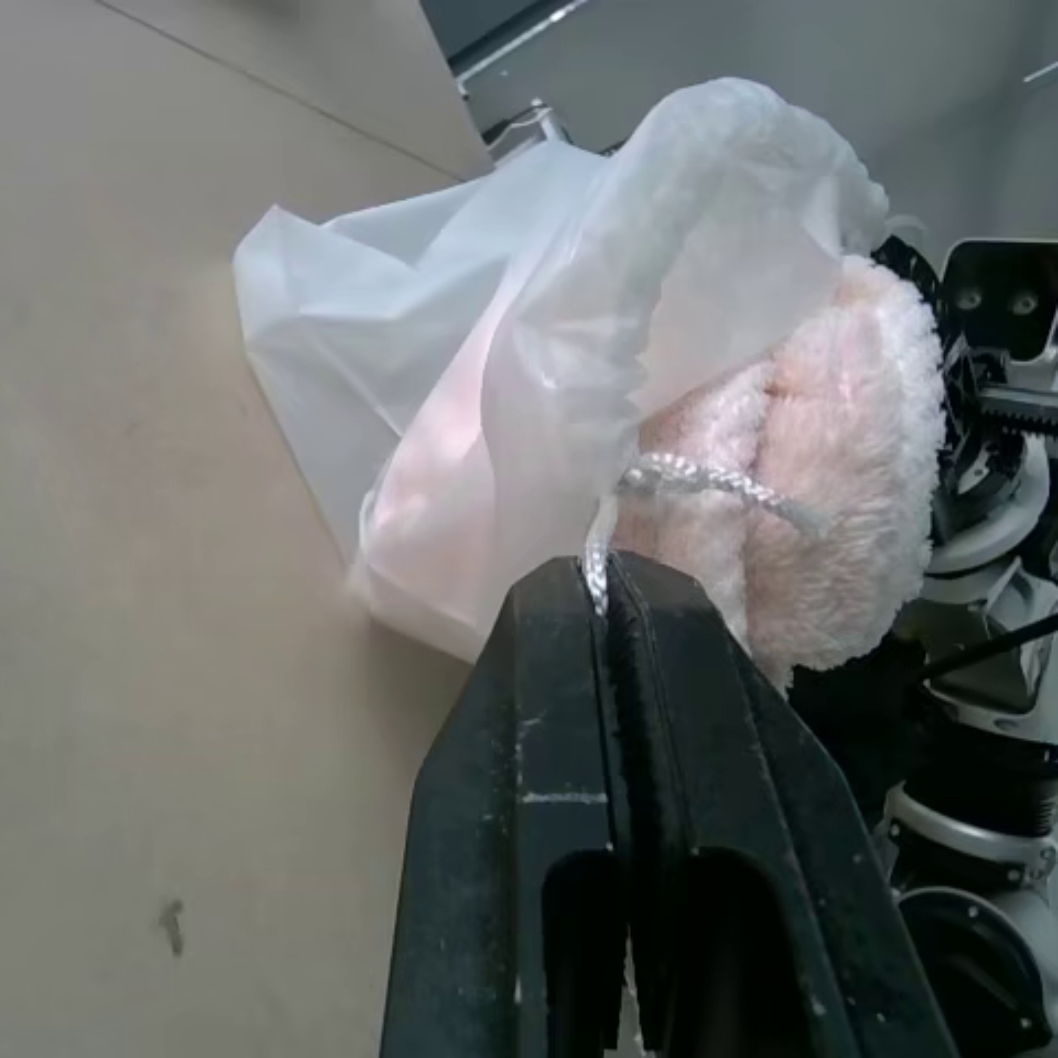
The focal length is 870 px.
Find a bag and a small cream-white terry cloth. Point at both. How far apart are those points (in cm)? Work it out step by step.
Bag: pixel (538, 373), depth ≈ 10.1 cm
Small cream-white terry cloth: pixel (832, 419), depth ≈ 12.1 cm
Gap in the image plane ≈ 4.2 cm
Depth gap = 12.1 - 10.1 = 2.0 cm
Distance = √(gap in the image plane² + depth gap²) = √(4.2² + 2.0²) = 4.7 cm
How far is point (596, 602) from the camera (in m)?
0.082
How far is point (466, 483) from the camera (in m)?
0.126
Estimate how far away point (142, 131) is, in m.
0.227
